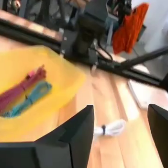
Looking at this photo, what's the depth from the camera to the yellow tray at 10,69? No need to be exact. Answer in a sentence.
I'd say 30cm.
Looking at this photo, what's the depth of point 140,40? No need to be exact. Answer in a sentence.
I'd say 426cm.
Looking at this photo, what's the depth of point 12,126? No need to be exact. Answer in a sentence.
I'd say 21cm.
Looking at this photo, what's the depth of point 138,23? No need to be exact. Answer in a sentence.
I'd say 207cm.
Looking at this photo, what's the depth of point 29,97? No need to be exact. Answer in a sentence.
I'd say 30cm.
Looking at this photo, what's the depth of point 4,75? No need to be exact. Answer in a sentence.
I'd say 29cm.
